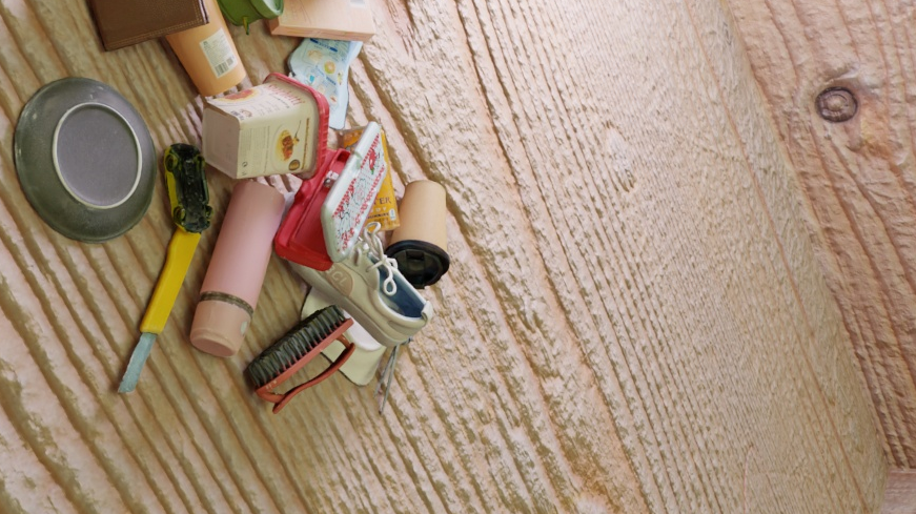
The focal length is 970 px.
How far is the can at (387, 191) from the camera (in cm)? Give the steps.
Opposite edges: (360, 126), (381, 229)
True size parallel to the image plane ≈ 14.4 cm
Apparent size = sqrt((381 - 360)^2 + (229 - 126)^2) = 105 px
Distance from the camera = focal length * true size / apparent size = 970 * 14.4 / 105 = 133.0 cm
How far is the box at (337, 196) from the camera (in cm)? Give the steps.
Opposite edges: (376, 121), (301, 266)
True size parallel to the image plane ≈ 19.5 cm
Apparent size = sqrt((376 - 301)^2 + (266 - 121)^2) = 163 px
Distance from the camera = focal length * true size / apparent size = 970 * 19.5 / 163 = 116.0 cm
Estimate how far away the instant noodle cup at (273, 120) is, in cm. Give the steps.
Opposite edges: (202, 128), (329, 128)
True size parallel to the image plane ≈ 15.1 cm
Apparent size = 329 - 202 = 127 px
Distance from the camera = focal length * true size / apparent size = 970 * 15.1 / 127 = 115.3 cm
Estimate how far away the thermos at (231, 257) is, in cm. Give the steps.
Opposite edges: (265, 182), (208, 354)
True size parallel to the image plane ≈ 20.9 cm
Apparent size = sqrt((265 - 208)^2 + (354 - 182)^2) = 181 px
Distance from the camera = focal length * true size / apparent size = 970 * 20.9 / 181 = 112.0 cm
